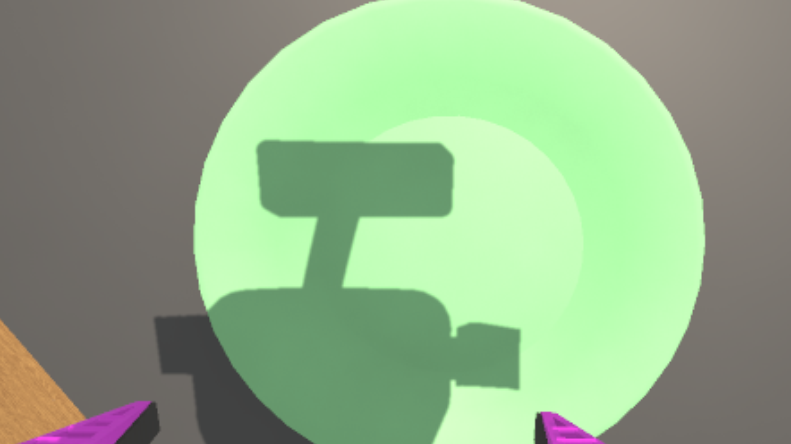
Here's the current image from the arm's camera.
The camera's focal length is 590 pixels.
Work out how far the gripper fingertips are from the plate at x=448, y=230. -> 11.4 centimetres
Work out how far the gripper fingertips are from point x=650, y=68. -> 17.3 centimetres
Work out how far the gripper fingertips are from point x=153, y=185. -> 15.4 centimetres
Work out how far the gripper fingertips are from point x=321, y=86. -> 12.6 centimetres
